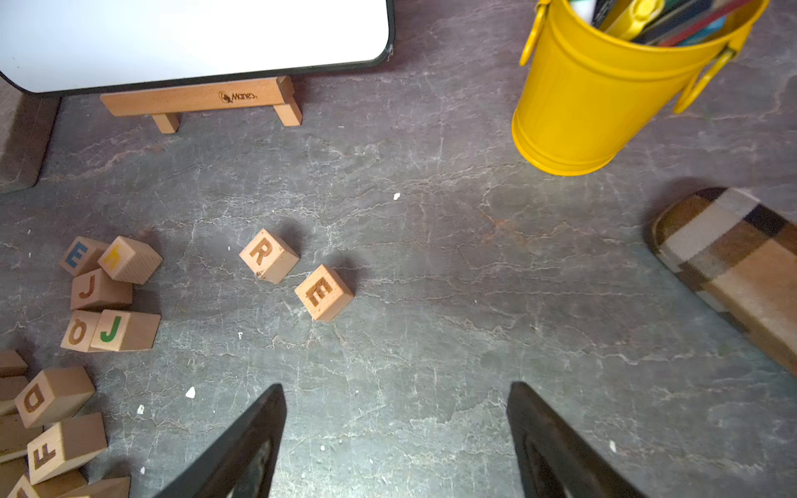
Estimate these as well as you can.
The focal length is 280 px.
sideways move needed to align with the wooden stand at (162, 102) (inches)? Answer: 8.9in left
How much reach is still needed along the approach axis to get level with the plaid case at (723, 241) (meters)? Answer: approximately 0.100m
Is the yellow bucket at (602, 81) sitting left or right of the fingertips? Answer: right
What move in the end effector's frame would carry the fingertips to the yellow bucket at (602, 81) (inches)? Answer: 4.6in right, 3.7in up and 4.7in forward
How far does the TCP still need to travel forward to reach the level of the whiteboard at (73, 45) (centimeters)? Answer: approximately 24.8cm
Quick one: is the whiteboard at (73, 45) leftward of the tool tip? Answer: yep
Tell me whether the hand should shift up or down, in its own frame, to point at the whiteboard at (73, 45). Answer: up
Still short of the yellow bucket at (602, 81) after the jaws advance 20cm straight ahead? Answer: nope
